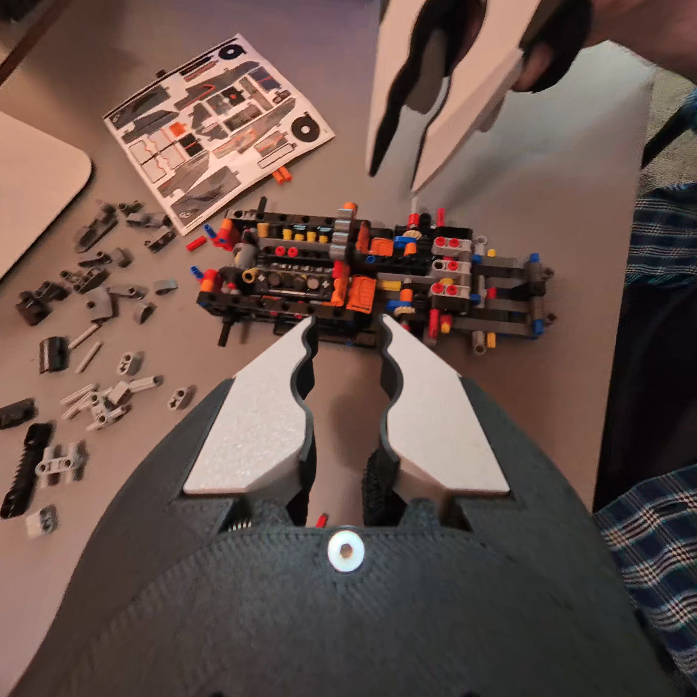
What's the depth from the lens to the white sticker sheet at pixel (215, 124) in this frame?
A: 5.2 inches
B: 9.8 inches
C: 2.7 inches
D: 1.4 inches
B
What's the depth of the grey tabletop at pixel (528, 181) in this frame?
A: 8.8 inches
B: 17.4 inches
A
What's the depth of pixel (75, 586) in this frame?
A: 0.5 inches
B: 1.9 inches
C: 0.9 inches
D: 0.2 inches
B
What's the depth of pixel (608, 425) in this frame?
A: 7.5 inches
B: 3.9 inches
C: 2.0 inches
A
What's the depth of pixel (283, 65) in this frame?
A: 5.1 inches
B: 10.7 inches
B
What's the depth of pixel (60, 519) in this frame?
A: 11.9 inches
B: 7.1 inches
B
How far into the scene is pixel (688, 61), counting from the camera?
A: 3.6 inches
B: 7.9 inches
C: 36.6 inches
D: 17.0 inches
B
